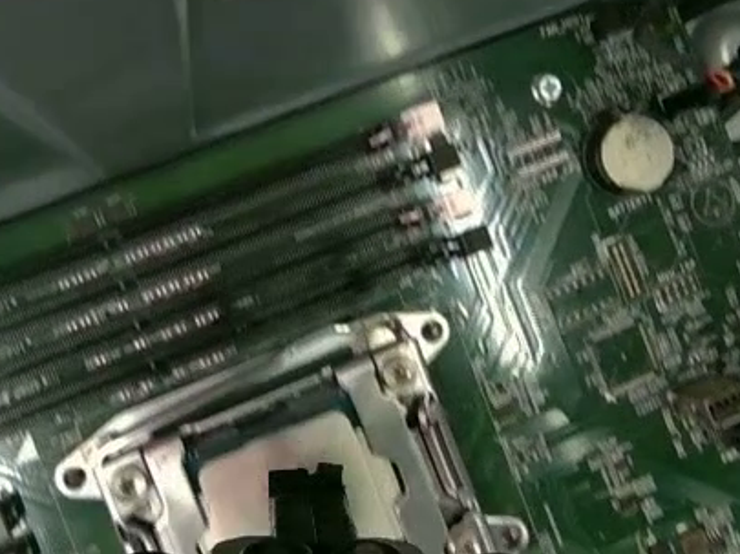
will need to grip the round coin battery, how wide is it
2.2 centimeters
